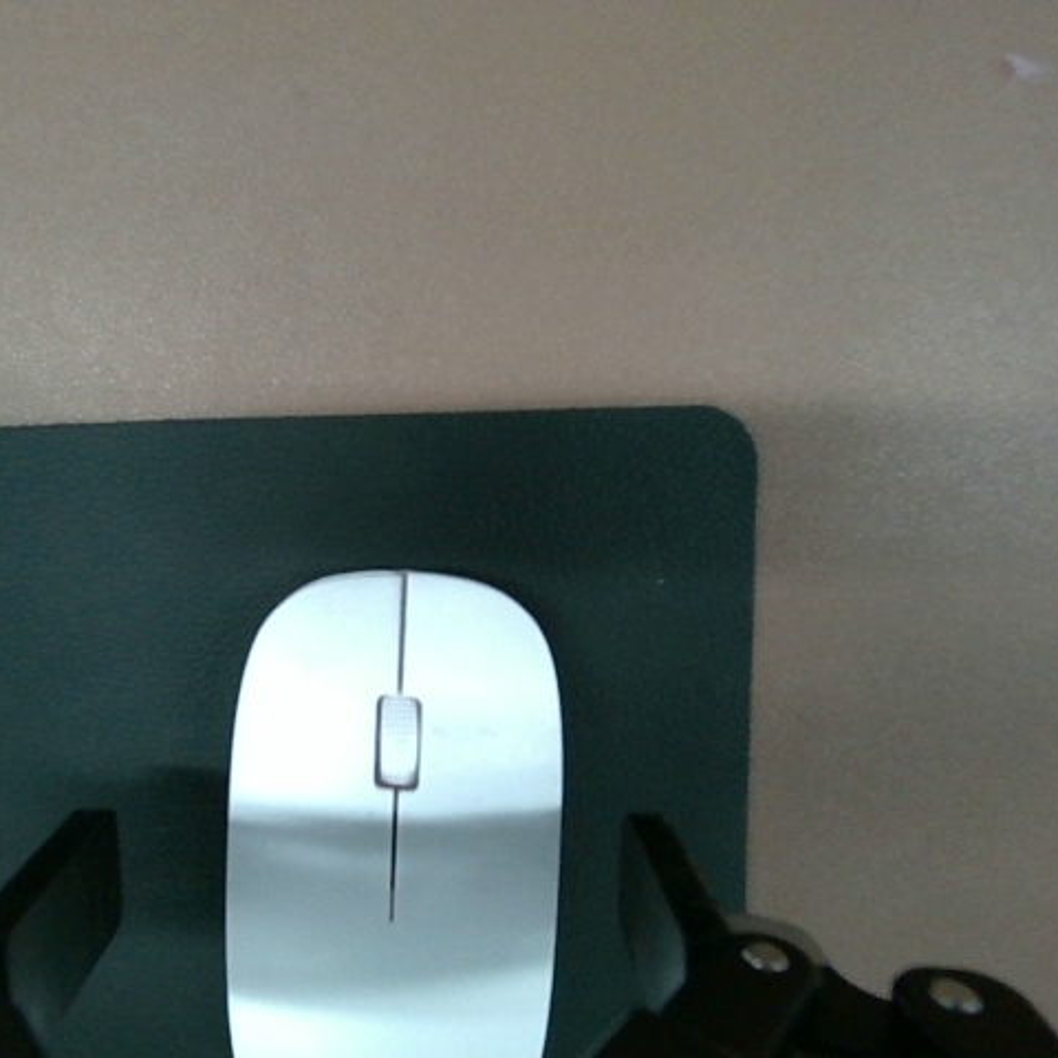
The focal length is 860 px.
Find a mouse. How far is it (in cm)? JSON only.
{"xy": [395, 803], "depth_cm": 15.0}
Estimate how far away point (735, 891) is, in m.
0.171
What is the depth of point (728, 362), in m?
0.158
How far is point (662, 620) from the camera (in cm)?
16.4
